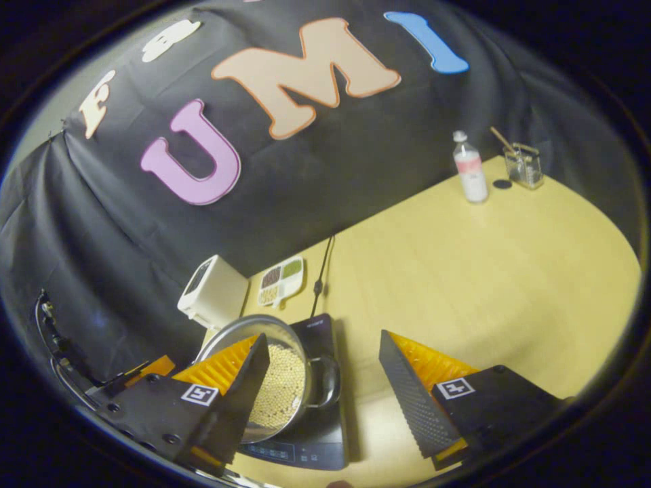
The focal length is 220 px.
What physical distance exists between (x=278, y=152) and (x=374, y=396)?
0.593 metres

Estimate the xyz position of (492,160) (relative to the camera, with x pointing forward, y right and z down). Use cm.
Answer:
(48.8, 53.0, -30.5)

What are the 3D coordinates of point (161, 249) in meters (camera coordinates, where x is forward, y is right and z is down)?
(0.575, -0.546, 0.017)

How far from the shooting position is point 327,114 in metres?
0.423

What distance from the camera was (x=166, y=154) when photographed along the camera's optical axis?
0.420m

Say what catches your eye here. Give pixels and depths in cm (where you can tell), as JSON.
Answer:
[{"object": "induction cooktop", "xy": [309, 434]}, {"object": "wire holder", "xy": [524, 165]}, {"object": "small bottle", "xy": [469, 167], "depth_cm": 37.0}]

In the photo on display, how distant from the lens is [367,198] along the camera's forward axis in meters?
0.583

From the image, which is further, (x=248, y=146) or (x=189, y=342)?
(x=189, y=342)

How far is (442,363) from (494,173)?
629 mm

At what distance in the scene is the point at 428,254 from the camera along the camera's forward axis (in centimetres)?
40.5

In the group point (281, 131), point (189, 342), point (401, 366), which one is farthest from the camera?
point (189, 342)

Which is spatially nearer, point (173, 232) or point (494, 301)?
point (494, 301)

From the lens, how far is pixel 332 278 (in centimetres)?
50.8

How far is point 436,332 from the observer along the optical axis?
27.6cm

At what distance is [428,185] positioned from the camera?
56.6 cm

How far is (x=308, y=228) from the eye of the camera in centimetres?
62.9

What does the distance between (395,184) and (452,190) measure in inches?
6.50

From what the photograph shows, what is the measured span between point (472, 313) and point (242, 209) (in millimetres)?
597
